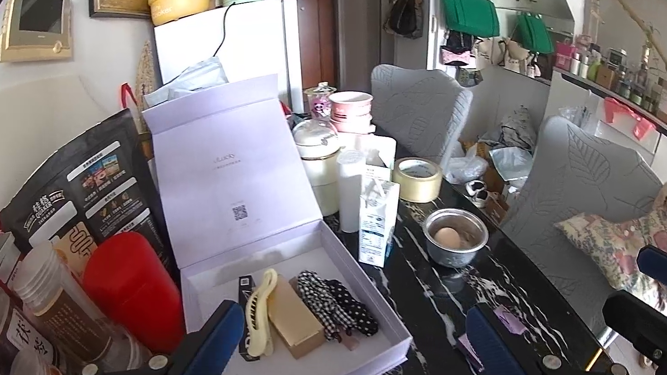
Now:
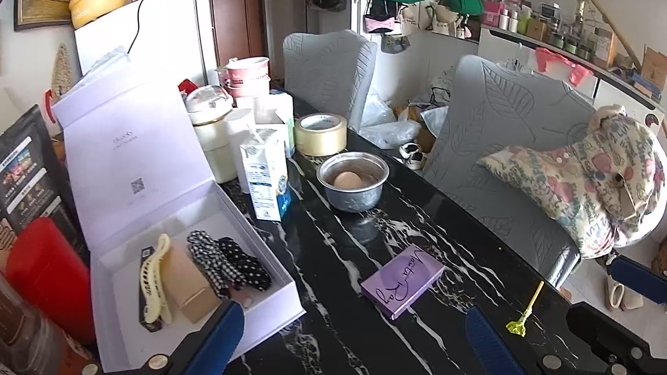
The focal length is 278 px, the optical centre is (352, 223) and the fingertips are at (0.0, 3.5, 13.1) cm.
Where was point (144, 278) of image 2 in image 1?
[251, 312]
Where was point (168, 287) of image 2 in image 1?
[275, 323]
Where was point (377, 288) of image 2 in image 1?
[470, 342]
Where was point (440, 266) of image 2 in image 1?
[521, 326]
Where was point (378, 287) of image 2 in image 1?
[471, 343]
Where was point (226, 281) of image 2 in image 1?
[339, 326]
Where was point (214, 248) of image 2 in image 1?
[326, 292]
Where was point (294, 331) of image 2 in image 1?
out of view
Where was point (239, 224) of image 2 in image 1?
[348, 269]
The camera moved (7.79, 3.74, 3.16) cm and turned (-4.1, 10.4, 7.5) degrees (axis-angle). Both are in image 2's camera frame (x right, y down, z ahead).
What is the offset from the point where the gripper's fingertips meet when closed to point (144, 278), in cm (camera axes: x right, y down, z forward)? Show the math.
Match in image 1: (251, 312)
Lens distortion: too large to triangulate
Depth by eye ~ 24.4 cm
Right of the camera ~ -23.3 cm
Down from the camera ~ 6.2 cm
From the fingertips = (right, down, depth) - fingertips = (-23.3, 6.2, 24.4) - (0.0, 3.5, 13.1) = (-23.3, 2.7, 11.3) cm
Between the fingers? no
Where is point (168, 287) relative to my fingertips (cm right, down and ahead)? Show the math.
Match in image 1: (275, 323)
Lens distortion: too large to triangulate
Depth by eye ~ 24.9 cm
Right of the camera ~ -20.0 cm
Down from the camera ~ 6.9 cm
From the fingertips = (right, down, depth) - fingertips = (-20.0, 6.9, 24.9) - (0.0, 3.5, 13.1) = (-20.0, 3.4, 11.8) cm
Between the fingers? no
